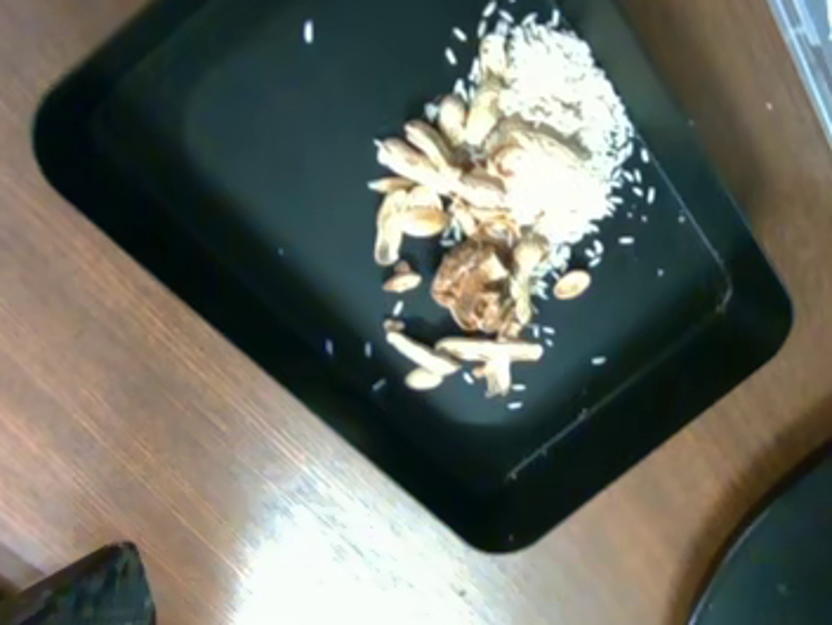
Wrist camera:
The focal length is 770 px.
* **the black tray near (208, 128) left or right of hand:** left
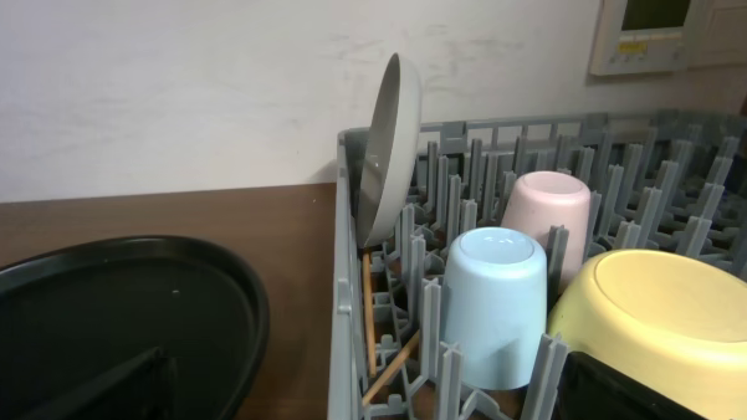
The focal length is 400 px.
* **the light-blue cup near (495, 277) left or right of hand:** right
